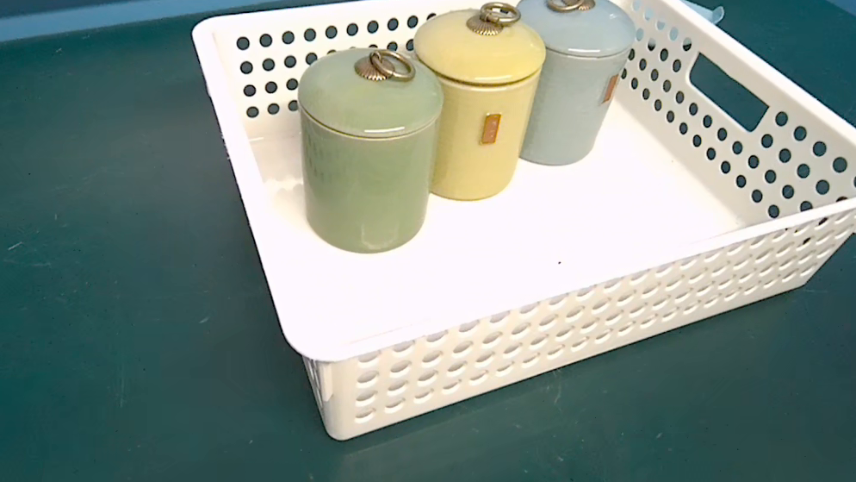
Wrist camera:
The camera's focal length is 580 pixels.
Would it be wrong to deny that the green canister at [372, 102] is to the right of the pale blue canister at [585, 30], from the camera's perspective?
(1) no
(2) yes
(1) no
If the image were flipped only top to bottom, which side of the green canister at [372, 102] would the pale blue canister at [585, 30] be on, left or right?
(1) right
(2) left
(1) right
